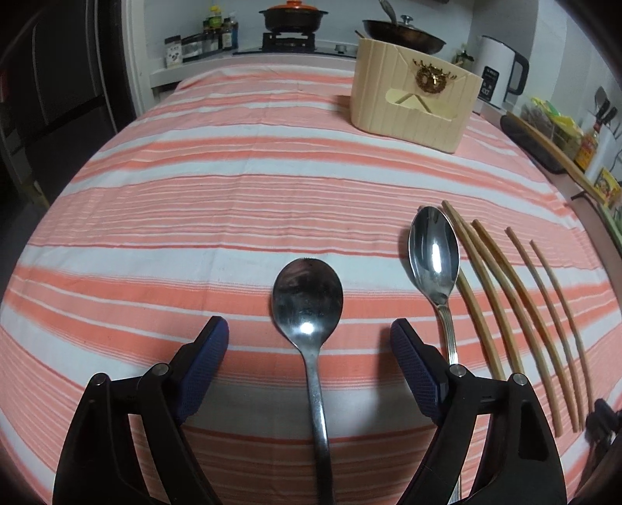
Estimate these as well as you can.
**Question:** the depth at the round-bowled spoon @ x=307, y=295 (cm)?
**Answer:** 11.2 centimeters

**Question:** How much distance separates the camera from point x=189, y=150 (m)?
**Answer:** 0.220 meters

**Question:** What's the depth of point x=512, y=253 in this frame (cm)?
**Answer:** 16.5 centimeters

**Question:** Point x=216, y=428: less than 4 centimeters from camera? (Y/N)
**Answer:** N

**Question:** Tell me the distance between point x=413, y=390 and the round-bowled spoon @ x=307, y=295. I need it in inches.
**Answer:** 2.5 inches

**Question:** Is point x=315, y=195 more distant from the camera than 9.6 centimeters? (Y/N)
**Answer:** Y

